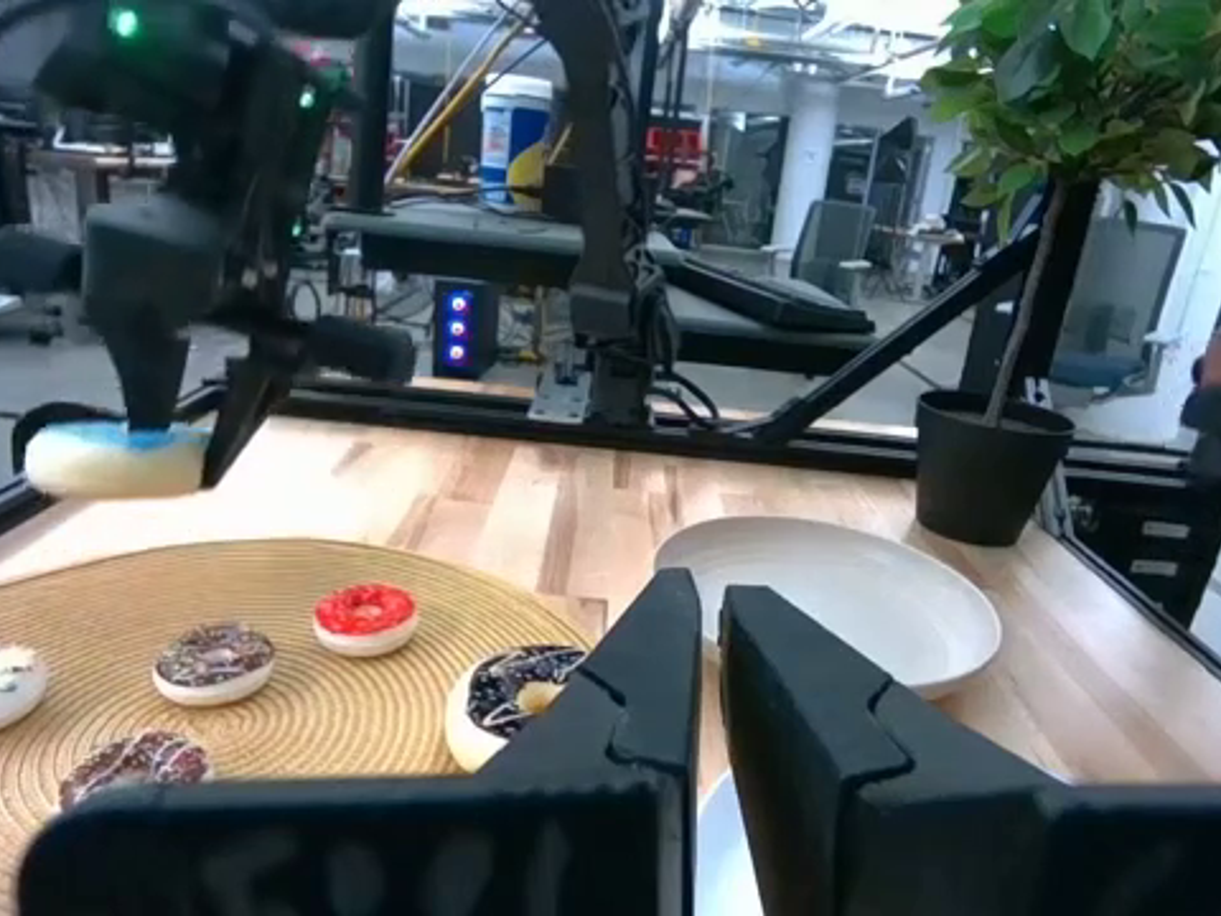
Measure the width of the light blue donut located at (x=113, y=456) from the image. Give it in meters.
0.036
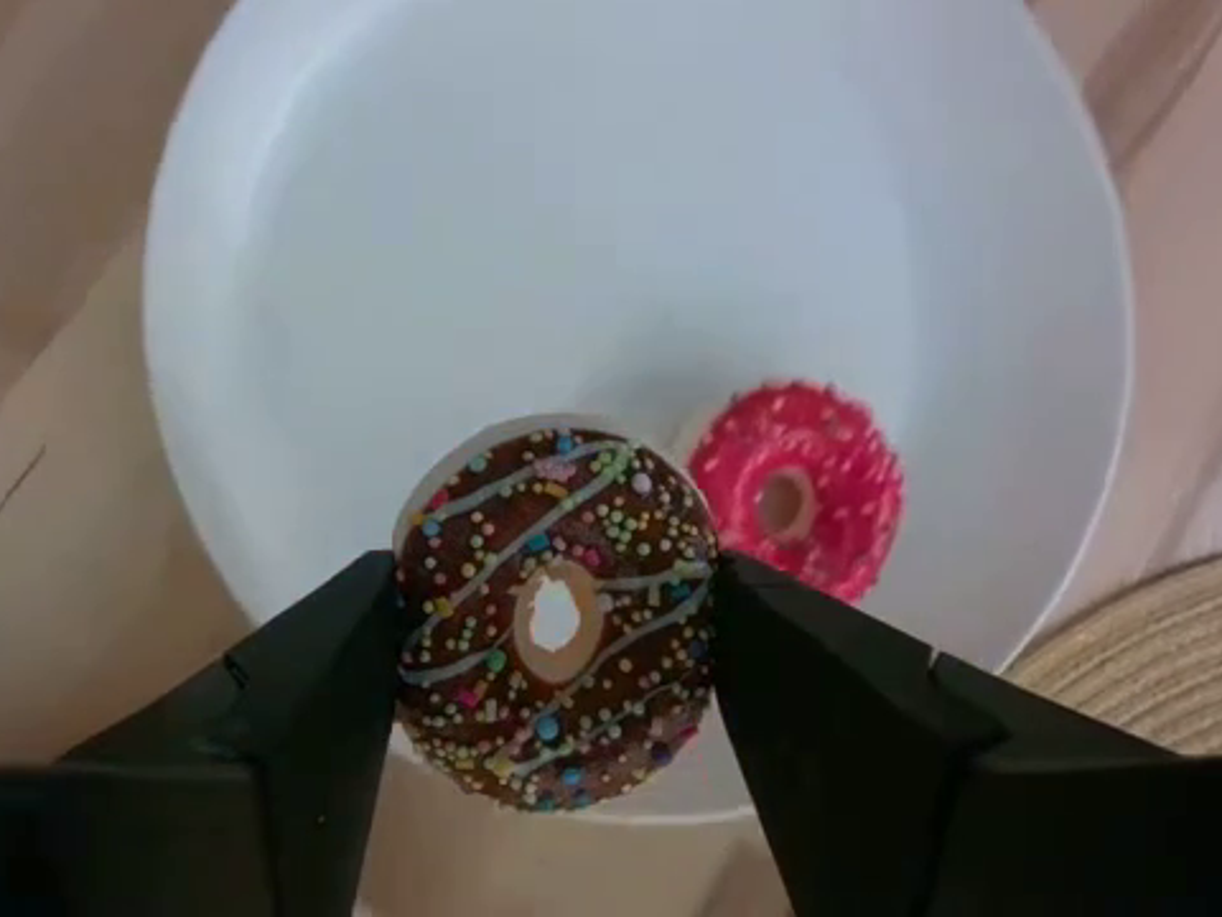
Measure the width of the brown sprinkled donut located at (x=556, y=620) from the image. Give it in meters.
0.036
